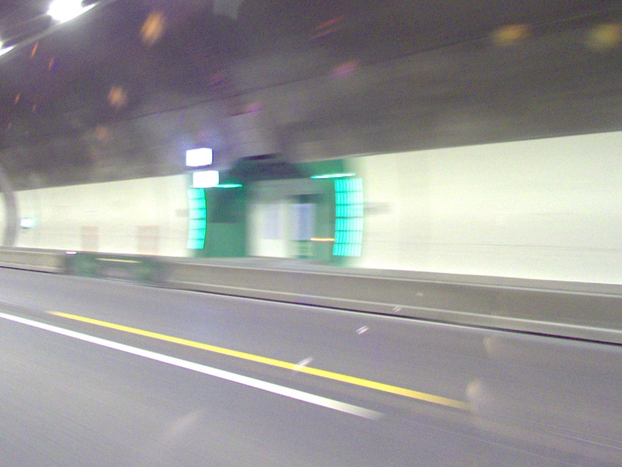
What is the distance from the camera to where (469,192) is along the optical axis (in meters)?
12.3

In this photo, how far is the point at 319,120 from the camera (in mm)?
13513

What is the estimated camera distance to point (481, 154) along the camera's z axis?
11978 millimetres

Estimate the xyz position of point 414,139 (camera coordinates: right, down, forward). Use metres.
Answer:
(2.50, -2.24, 12.61)

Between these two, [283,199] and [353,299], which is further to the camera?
[283,199]

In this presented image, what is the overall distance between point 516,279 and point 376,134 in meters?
4.63

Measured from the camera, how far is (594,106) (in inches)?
415

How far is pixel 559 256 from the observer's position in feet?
37.2

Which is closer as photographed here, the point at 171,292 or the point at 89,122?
the point at 171,292

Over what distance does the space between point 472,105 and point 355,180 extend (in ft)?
11.7

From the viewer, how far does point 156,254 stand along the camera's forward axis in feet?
60.8

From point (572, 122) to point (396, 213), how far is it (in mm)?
4332

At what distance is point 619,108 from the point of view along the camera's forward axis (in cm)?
1034

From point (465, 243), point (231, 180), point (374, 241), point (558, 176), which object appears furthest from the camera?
point (231, 180)

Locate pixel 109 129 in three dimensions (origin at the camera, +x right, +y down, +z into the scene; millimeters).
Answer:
(-7523, -3782, 17735)

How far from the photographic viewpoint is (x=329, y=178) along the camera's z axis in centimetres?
1422

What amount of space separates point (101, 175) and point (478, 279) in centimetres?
1505

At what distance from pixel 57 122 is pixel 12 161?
601 centimetres

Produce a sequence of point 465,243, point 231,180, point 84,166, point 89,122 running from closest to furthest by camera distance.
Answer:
point 465,243, point 231,180, point 89,122, point 84,166

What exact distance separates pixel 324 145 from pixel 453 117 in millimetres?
3491

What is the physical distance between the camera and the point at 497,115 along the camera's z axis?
37.5ft

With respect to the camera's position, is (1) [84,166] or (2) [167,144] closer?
(2) [167,144]

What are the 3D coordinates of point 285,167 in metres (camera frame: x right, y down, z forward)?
(-0.78, -1.91, 14.91)
